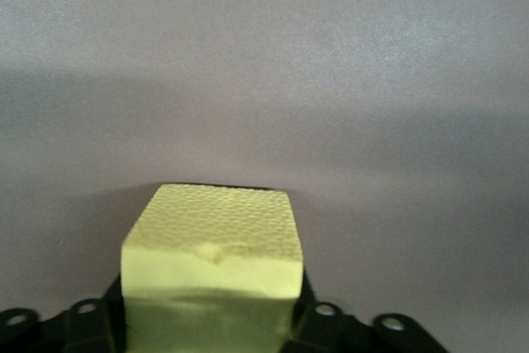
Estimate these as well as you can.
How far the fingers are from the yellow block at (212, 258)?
about 5.5 cm

